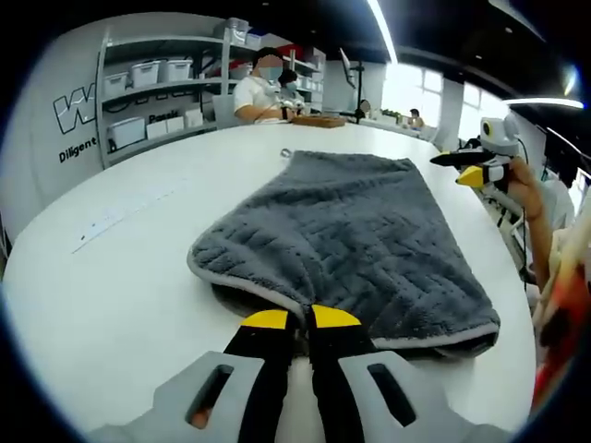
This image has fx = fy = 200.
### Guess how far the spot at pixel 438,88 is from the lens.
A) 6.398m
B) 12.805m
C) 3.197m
C)

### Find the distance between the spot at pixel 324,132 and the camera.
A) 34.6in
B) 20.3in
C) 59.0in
A)

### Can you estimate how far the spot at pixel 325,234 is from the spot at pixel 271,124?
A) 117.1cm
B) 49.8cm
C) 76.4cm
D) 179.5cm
A)

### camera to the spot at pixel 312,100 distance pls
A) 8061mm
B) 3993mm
B)

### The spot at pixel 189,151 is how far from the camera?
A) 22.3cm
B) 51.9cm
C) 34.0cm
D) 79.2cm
B)

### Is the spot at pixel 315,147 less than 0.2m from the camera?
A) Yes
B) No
B)

